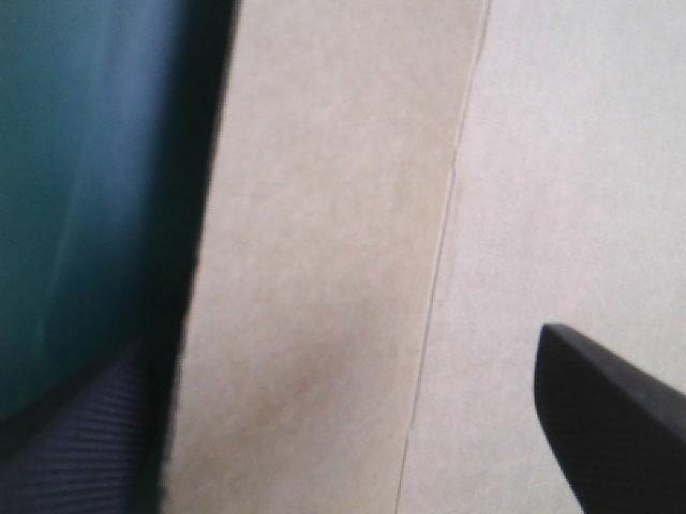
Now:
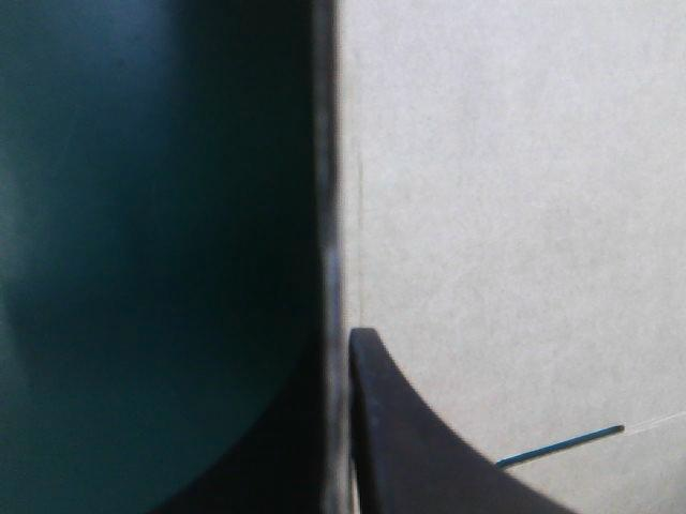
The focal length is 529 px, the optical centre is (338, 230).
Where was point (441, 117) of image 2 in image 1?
[519, 232]
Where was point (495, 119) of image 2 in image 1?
[554, 239]
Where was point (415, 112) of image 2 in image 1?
[503, 226]
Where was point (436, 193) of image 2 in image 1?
[509, 289]
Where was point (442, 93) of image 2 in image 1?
[522, 215]
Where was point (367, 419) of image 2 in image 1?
on the gripper
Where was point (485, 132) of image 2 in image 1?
[546, 248]
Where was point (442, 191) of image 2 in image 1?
[513, 288]
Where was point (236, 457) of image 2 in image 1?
on the gripper
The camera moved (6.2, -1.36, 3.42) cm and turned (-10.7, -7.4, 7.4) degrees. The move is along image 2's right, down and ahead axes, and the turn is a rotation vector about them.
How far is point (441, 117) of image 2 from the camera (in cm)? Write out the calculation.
In image 1: (519, 232)
Lens distortion: small
With the camera's turn undone = (519, 232) rotated by (10.7, 7.4, -7.4) degrees = (596, 99)
Disparity in x = 596 - 441 = 155 px
Pixels from centre = 596 - 338 = 258 px
Depth = (focal length · move right - pixels from centre · move ahead) / disparity = (529 · 6.2 - 258 · 3.42) / 155 = (3279.8 - 882.36) / 155 = 2397.44 / 155 = 15.5 cm
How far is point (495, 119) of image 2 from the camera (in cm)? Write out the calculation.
In image 1: (554, 239)
Lens distortion: small
With the camera's turn undone = (554, 239) rotated by (10.7, 7.4, -7.4) degrees = (637, 101)
Disparity in x = 637 - 495 = 142 px
Pixels from centre = 637 - 338 = 299 px
Depth = (focal length · move right - pixels from centre · move ahead) / disparity = (529 · 6.2 - 299 · 3.42) / 142 = (3279.8 - 1022.58) / 142 = 2257.22 / 142 = 15.9 cm
